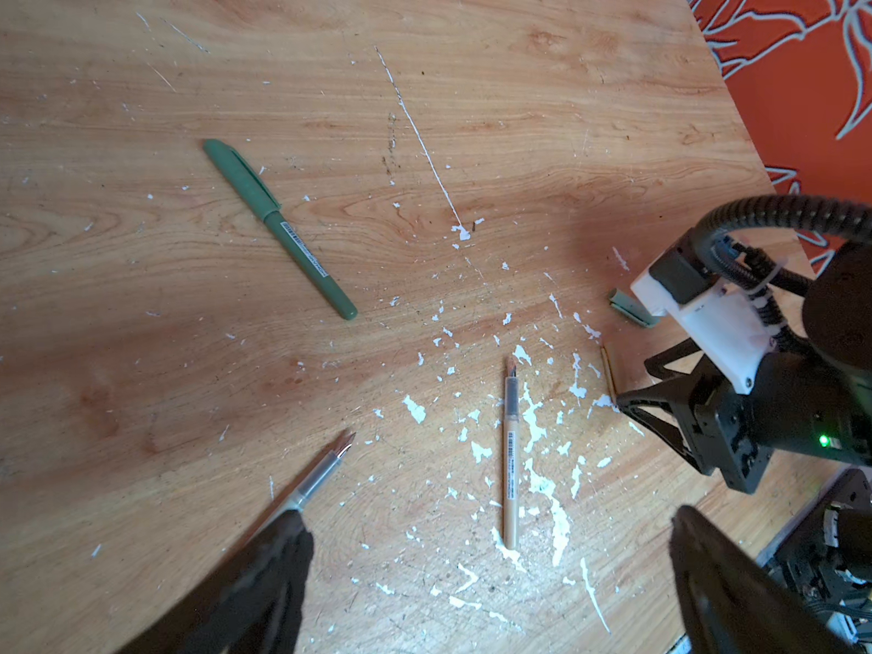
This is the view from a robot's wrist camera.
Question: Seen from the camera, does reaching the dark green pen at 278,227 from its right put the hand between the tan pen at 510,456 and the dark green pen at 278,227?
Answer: yes

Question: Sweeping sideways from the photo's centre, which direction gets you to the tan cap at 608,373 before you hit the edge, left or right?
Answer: right

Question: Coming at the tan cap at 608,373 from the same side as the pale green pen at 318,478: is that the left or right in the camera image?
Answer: left

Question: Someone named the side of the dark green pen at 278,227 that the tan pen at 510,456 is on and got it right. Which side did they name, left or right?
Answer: right

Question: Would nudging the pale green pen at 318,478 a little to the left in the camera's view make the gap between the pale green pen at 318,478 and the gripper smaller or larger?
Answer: larger

